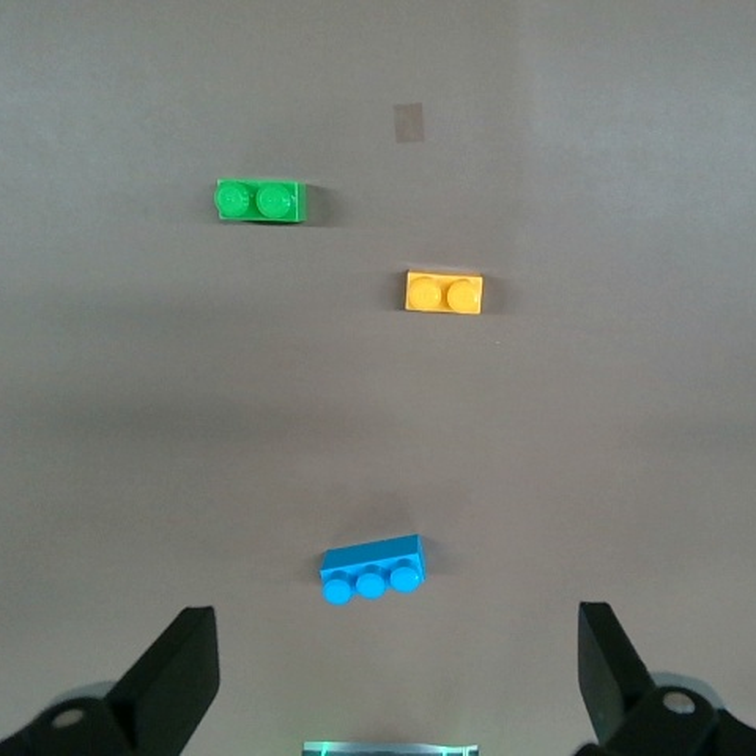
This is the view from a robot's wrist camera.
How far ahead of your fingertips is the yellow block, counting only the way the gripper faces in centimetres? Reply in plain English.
The yellow block: 35.0 centimeters.
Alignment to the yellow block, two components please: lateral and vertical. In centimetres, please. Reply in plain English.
Needs 0.4 centimeters to the right and 10.8 centimeters up to point at the yellow block.
